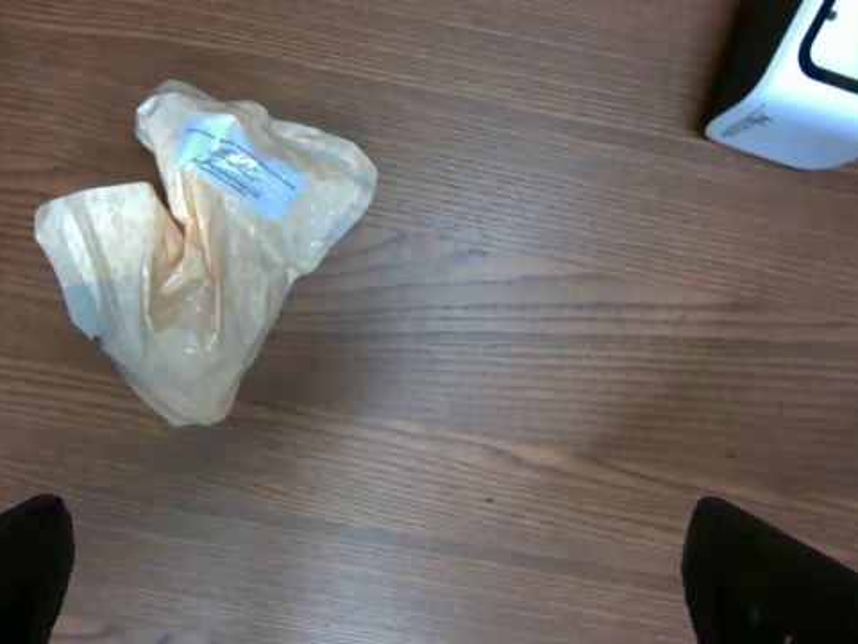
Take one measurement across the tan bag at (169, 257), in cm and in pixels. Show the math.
Actual span ≈ 16.1 cm
Opposite edges: (105, 352), (267, 114)
Span in pixels = √((267 − 105)² + (352 − 114)²) = 288 px
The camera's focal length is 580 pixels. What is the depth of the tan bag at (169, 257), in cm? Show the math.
Distance = focal length × actual span ÷ span in pixels = 580 × 16.1 ÷ 288 = 32.4 cm
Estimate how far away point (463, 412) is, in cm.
38.1
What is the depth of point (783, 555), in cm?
7.2
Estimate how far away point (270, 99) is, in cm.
36.0
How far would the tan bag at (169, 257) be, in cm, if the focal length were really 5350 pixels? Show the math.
Distance = focal length × actual span ÷ span in pixels = 5350 × 16.1 ÷ 288 = 299.1 cm
